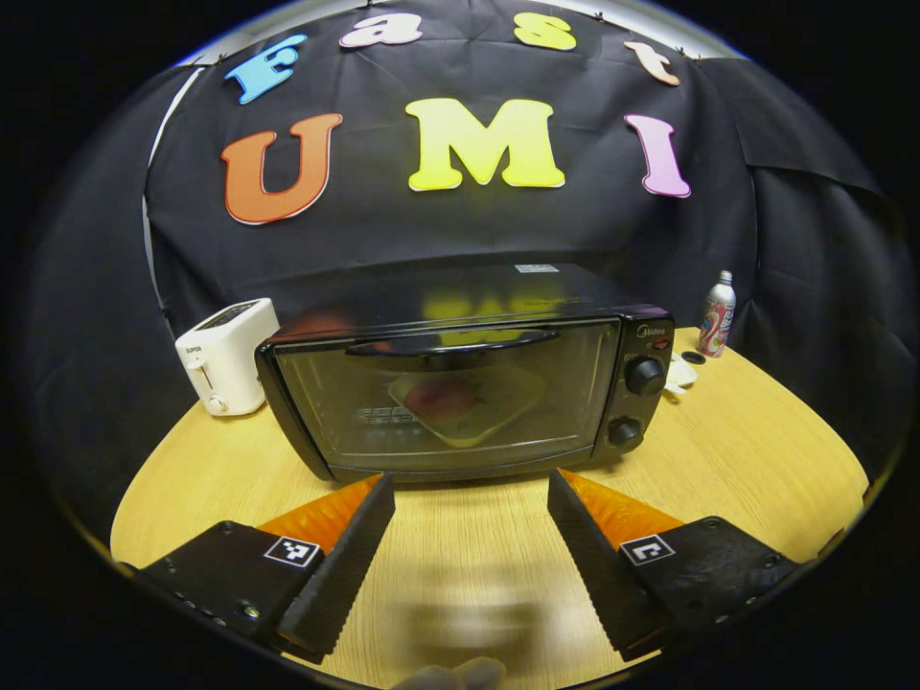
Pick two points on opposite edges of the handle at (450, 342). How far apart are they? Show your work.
Actual size: about 14.2 cm
Edge pixels: (346, 350), (559, 335)
Apparent size = sqrt((559 - 346)^2 + (350 - 335)^2) = 214 px
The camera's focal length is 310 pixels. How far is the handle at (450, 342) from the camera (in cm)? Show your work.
Depth = focal length * actual size / apparent size = 310 * 14.2 / 214 = 20.6 cm
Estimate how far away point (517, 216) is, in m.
0.568
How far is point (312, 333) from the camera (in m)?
0.197
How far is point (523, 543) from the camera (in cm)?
21.3
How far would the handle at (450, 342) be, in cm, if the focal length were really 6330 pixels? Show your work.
Depth = focal length * actual size / apparent size = 6330 * 14.2 / 214 = 420.0 cm
